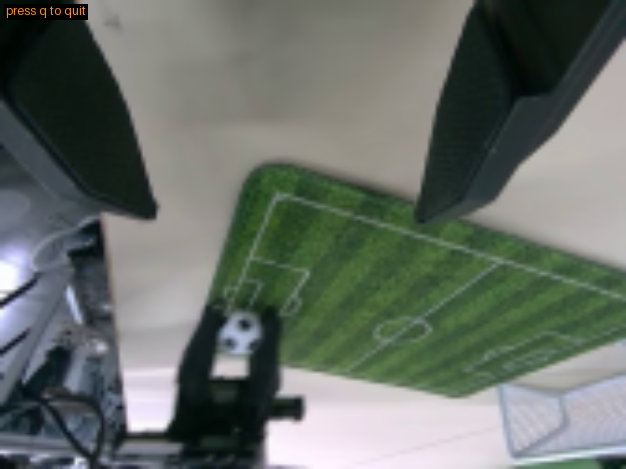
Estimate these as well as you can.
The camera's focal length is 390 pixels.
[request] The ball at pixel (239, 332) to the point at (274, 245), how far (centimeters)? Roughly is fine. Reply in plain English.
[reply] My estimate is 7 cm.
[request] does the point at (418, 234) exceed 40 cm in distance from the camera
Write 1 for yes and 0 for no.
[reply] 0
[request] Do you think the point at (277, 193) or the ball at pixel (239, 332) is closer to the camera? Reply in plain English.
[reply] The point at (277, 193), by the look of it.
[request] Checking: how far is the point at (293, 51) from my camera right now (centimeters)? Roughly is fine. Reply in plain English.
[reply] About 10 cm from the camera.
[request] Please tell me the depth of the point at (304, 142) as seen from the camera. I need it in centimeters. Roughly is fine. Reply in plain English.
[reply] Close to 13 cm.
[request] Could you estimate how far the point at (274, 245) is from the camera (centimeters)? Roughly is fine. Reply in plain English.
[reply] I'd say 17 cm.
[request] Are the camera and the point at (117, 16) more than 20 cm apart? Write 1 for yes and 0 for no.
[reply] 0
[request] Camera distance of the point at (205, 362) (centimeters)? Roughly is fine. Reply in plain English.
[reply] About 20 cm from the camera.
